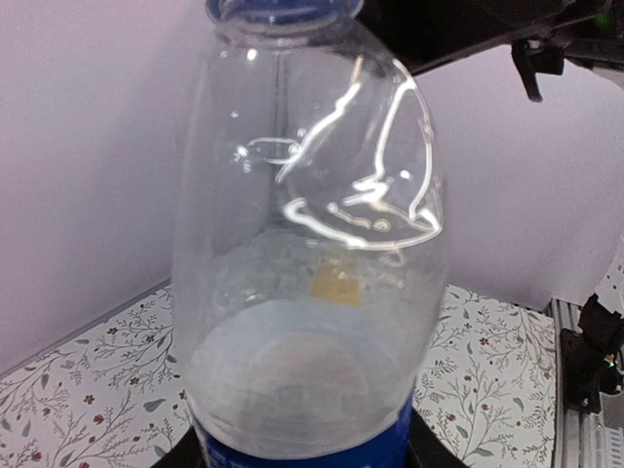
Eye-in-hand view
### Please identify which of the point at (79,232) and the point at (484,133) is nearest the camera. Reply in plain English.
Pretty sure it's the point at (79,232).

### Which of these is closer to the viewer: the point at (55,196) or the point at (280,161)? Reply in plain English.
That's the point at (280,161).

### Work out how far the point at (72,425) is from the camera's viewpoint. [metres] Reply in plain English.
Estimated at 0.30 m.

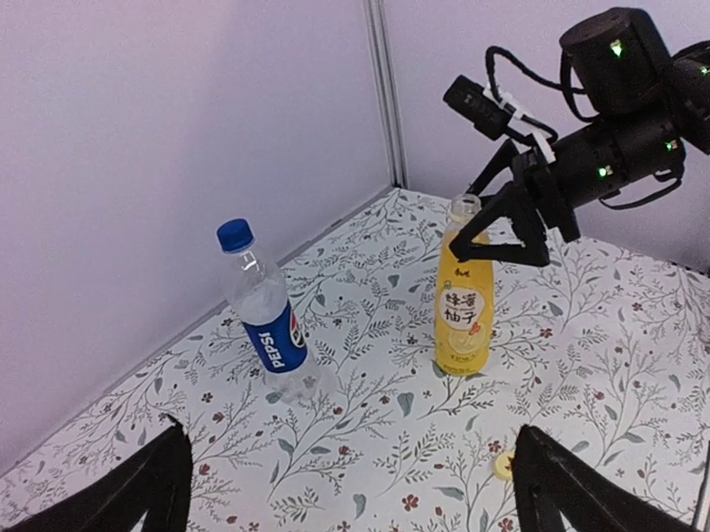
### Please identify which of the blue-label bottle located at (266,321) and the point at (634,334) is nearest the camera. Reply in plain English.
Pretty sure it's the blue-label bottle located at (266,321).

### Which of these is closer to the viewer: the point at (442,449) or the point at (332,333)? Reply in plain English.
That's the point at (442,449).

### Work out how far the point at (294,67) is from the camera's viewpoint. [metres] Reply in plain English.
Estimated at 0.61 m.

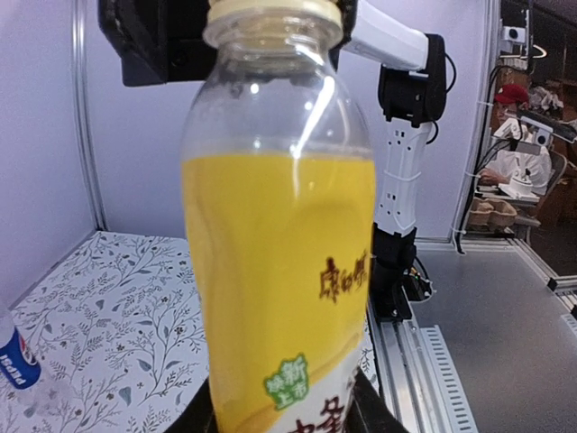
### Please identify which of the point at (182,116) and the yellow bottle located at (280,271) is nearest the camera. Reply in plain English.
Pretty sure it's the yellow bottle located at (280,271).

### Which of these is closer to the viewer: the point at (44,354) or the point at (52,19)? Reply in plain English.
That's the point at (44,354).

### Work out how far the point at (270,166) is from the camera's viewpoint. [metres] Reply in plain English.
Estimated at 0.05 m.

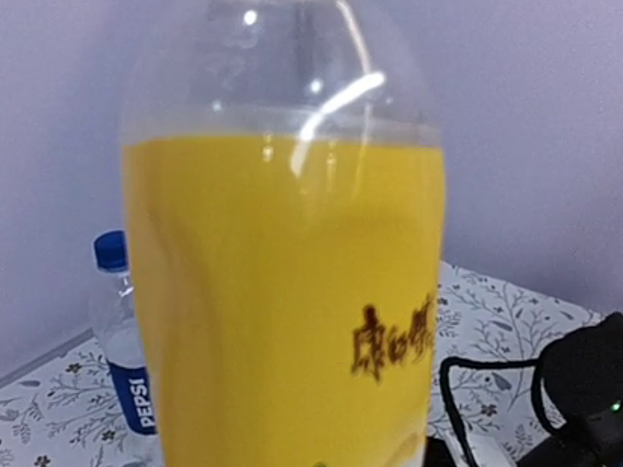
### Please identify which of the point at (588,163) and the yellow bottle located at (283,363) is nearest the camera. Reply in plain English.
Pretty sure it's the yellow bottle located at (283,363).

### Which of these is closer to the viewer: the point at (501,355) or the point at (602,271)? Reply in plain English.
That's the point at (501,355).

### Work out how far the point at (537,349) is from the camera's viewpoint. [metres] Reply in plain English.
Estimated at 0.58 m.

